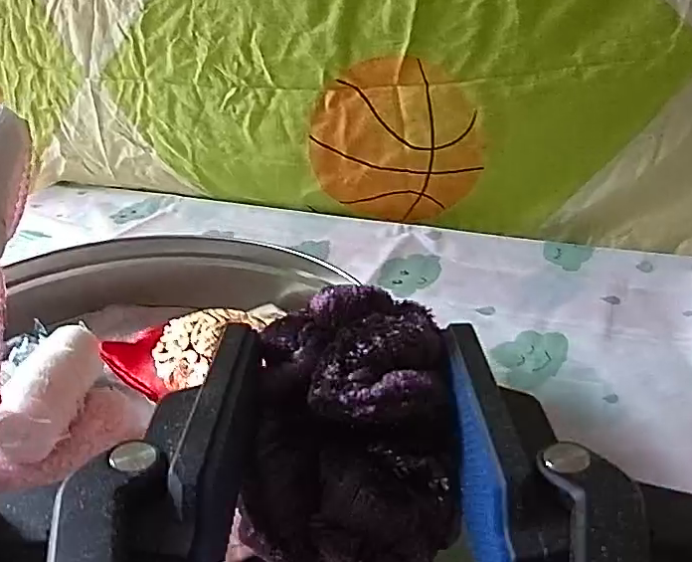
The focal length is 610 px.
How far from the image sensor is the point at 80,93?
1.871ft

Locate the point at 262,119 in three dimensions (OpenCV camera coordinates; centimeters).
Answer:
(-7.1, -13.5, 50.2)

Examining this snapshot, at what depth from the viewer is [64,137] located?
24.20 inches

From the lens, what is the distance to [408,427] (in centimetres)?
10.5

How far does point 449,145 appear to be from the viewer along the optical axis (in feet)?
1.491

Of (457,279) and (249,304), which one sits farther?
(457,279)

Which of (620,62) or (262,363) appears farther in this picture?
(620,62)

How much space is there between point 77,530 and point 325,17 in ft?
1.422

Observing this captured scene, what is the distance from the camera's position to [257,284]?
1.183 feet

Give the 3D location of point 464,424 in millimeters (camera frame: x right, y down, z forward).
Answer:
(20, 24, 99)

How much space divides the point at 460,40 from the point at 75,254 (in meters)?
0.299

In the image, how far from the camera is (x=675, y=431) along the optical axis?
27.1 centimetres

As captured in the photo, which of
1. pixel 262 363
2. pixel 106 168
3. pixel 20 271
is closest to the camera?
pixel 262 363

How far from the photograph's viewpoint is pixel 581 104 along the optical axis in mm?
401

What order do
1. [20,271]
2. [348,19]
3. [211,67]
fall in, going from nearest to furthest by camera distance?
[20,271] → [348,19] → [211,67]

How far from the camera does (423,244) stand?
49.0 centimetres

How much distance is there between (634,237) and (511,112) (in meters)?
0.145

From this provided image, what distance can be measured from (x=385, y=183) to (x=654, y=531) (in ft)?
1.445

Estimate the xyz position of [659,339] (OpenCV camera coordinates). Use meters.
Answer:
(0.193, 0.042, 0.343)

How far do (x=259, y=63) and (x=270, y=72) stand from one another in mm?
13

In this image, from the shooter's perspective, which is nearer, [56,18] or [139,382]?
[139,382]

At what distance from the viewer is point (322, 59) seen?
45.1cm

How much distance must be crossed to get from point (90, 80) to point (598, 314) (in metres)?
0.511
